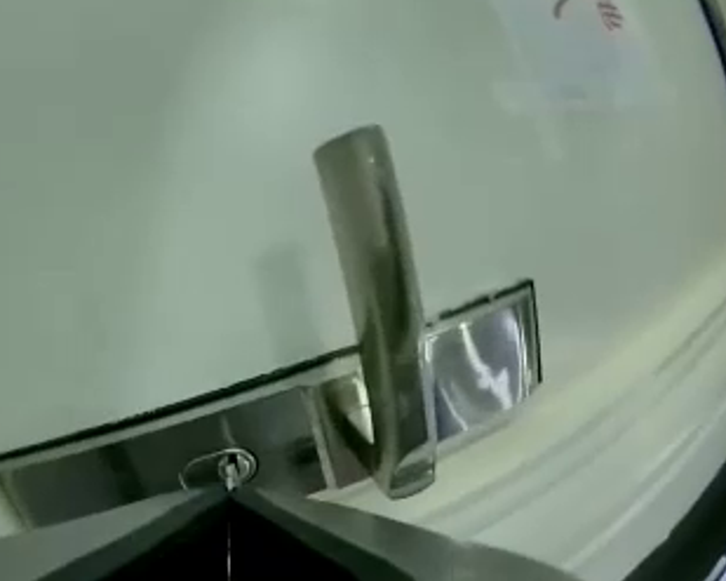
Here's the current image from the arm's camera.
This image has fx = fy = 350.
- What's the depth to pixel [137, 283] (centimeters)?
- about 14.1 centimeters
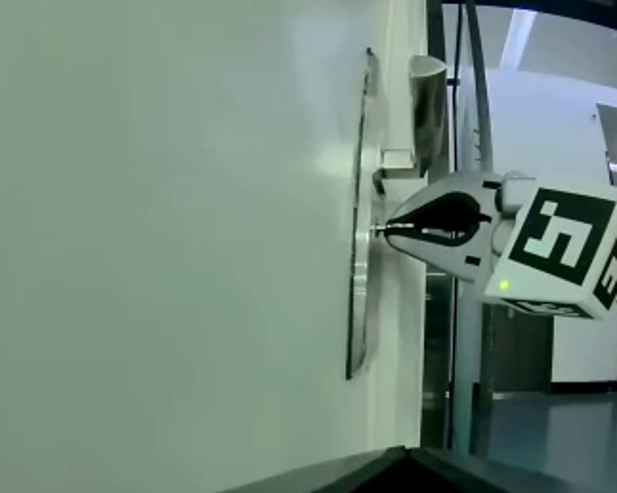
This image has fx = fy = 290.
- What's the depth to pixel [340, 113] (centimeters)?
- about 21.9 centimeters
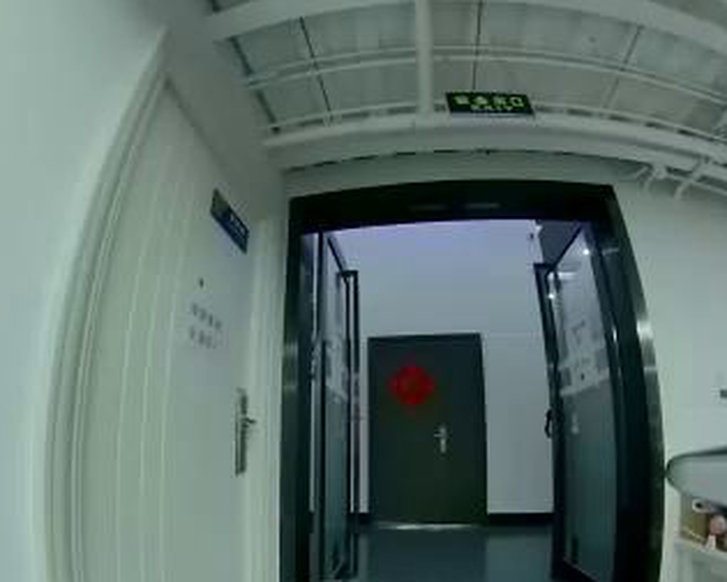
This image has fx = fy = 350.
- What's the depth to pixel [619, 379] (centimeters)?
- about 132.1 centimeters
